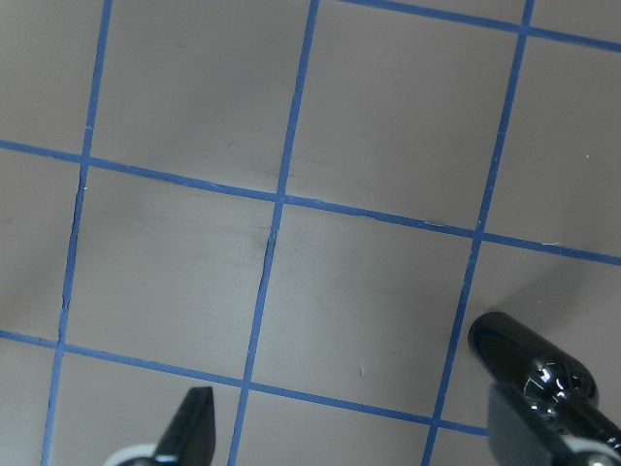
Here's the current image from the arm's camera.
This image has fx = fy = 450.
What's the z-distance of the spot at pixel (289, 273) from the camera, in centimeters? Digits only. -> 54.8
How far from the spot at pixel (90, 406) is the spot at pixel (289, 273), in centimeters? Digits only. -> 31.1
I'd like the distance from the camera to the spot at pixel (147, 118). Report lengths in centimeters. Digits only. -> 53.6
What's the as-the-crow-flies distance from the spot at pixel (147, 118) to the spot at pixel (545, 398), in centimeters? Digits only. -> 50.8
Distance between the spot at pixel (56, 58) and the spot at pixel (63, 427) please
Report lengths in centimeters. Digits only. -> 46.3
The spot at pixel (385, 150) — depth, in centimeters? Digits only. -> 52.9
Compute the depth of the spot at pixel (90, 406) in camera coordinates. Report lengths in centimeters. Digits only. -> 57.4
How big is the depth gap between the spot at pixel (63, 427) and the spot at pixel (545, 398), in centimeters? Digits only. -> 19.9
